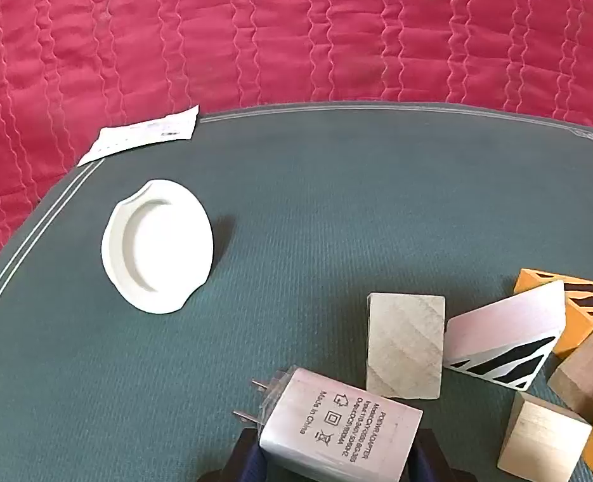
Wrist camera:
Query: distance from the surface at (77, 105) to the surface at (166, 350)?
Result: 51.3 cm
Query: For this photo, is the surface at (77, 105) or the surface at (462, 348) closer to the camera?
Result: the surface at (462, 348)
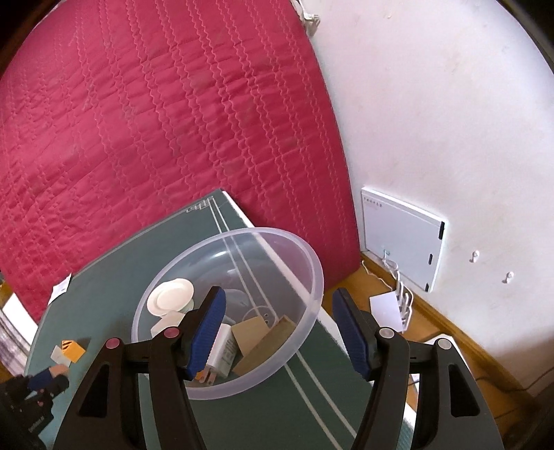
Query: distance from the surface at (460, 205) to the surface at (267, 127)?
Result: 64.6 cm
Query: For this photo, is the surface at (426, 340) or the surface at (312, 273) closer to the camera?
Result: the surface at (312, 273)
